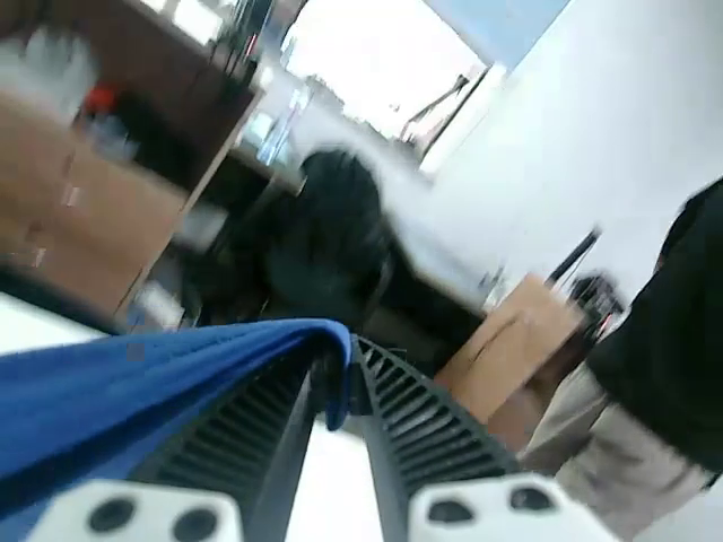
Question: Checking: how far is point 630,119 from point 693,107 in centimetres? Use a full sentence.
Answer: Between point 630,119 and point 693,107, the distance is 33 cm.

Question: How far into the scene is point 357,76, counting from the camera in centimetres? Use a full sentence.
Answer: From the look of it, point 357,76 is 281 cm from the camera.

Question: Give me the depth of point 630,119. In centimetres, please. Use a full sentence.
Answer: The distance from the camera to point 630,119 is 282 cm.

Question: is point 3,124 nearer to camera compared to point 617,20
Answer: yes

